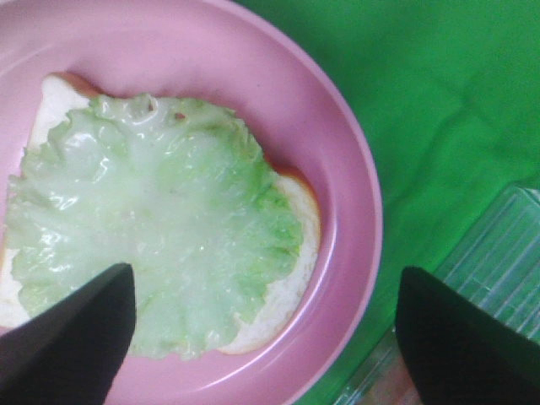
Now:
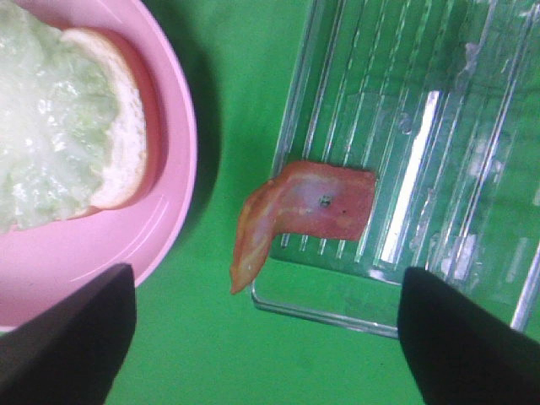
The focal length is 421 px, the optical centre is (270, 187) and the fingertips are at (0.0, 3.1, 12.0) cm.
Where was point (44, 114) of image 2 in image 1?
[222, 251]
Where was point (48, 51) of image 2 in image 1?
[259, 193]
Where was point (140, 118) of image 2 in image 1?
[306, 281]
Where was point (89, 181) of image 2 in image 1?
[231, 331]
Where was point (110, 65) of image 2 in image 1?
[306, 224]
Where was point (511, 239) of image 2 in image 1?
out of view
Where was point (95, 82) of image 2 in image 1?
[290, 241]
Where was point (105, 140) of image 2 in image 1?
[263, 293]
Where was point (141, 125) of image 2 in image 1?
[303, 287]
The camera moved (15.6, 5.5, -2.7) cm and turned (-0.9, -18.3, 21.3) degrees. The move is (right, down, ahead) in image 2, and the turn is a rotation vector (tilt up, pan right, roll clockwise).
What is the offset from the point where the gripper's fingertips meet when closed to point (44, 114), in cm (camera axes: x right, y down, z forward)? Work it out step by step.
Same point in image 1: (222, 251)
Lens distortion: small
Corrected for the turn = (222, 251) rotated by (0.9, 18.3, -21.3) degrees = (381, 234)
Parallax in x = 381 - 44 = 337 px
Pixels from centre = 381 - 270 = 111 px
Depth = (focal length · move right - pixels from centre · move ahead) / parallax = (421 · 15.6 - 111 · (-2.7)) / 337 = (6567.6 - (-299.7)) / 337 = 6867.3 / 337 = 20.4 cm
Right of the camera ≈ -10.8 cm
Down from the camera ≈ -3.5 cm
From the fingertips = (right, down, depth) - fingertips = (-10.8, -3.5, 20.4) - (0.0, 3.1, 12.0) = (-10.8, -6.6, 8.4) cm
Between the fingers? no
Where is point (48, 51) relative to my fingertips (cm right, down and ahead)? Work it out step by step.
Same point in image 1: (259, 193)
Lens distortion: small
Corrected for the turn = (259, 193) rotated by (0.9, 18.3, -21.3) degrees = (396, 165)
Parallax in x = 396 - 48 = 348 px
Pixels from centre = 396 - 270 = 126 px
Depth = (focal length · move right - pixels from centre · move ahead) / parallax = (421 · 15.6 - 126 · (-2.7)) / 348 = (6567.6 - (-340.2)) / 348 = 6907.8 / 348 = 19.9 cm
Right of the camera = (x - centre x) · depth / focal length = (48 - 270) · 19.9 / 421 = -10.5 cm
Down from the camera = (y - centre y) · depth / focal length = (51 - 187) · 19.9 / 421 = -6.4 cm
From the fingertips = (right, down, depth) - fingertips = (-10.5, -6.4, 19.9) - (0.0, 3.1, 12.0) = (-10.5, -9.5, 7.9) cm
Between the fingers? no
